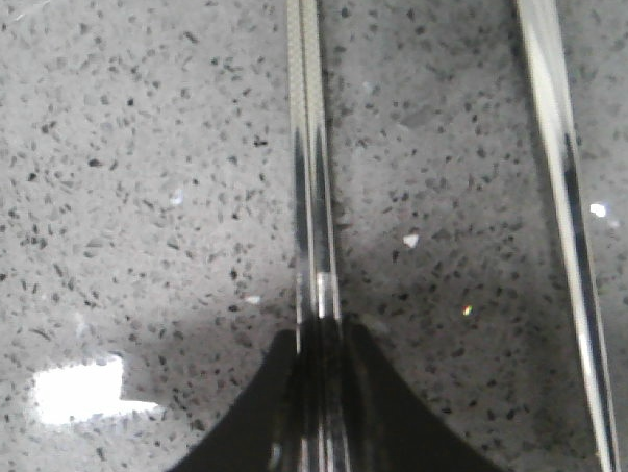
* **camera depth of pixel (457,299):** 12.7 cm
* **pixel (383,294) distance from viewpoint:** 12.7 cm
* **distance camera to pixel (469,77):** 12.5 cm
